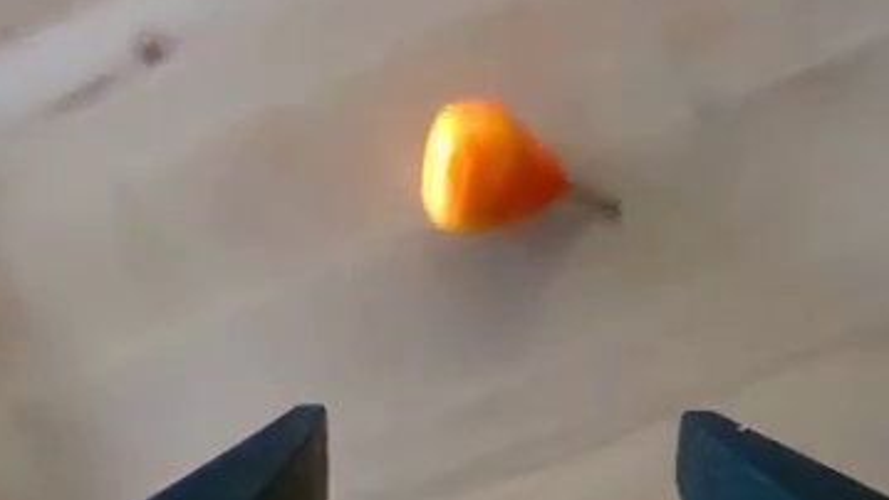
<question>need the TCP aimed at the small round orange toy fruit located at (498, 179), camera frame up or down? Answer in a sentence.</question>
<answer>Move the hand up.</answer>
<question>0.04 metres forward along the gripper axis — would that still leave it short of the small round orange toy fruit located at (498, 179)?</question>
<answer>Yes</answer>
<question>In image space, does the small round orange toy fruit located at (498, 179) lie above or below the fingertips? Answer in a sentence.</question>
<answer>In the photo, the small round orange toy fruit located at (498, 179) is above the fingertips.</answer>
